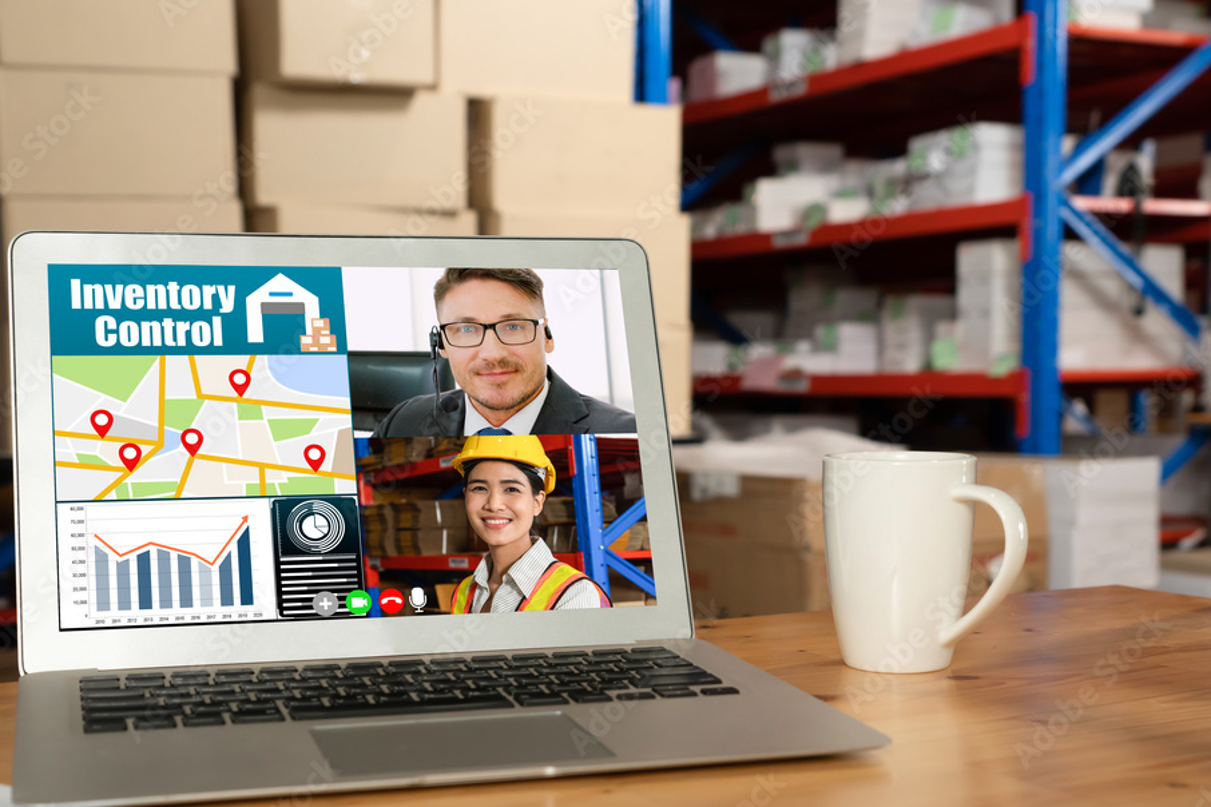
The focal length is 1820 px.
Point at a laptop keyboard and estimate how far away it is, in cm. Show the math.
Position in the image: (389, 690)
Opposite edges: (84, 706), (737, 690)
Apparent size = √((737 - 84)² + (706 - 690)²) = 653 px
Real size ≈ 26.5 cm
Depth = focal length × real size / apparent size = 1820 × 26.5 / 653 = 73.9 cm
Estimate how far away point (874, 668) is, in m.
0.82
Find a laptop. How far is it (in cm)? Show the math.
Position in the image: (349, 533)
Opposite edges: (15, 453), (884, 740)
Apparent size = √((884 - 15)² + (740 - 453)²) = 915 px
Real size ≈ 40.9 cm
Depth = focal length × real size / apparent size = 1820 × 40.9 / 915 = 81.4 cm
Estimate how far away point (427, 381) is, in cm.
83.9
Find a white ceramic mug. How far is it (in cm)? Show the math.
Position in the image: (908, 553)
Opposite edges: (902, 671), (913, 452)
Apparent size = √((913 - 902)² + (671 - 452)²) = 219 px
Real size ≈ 9.8 cm
Depth = focal length × real size / apparent size = 1820 × 9.8 / 219 = 81.4 cm
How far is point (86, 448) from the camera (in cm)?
80.8
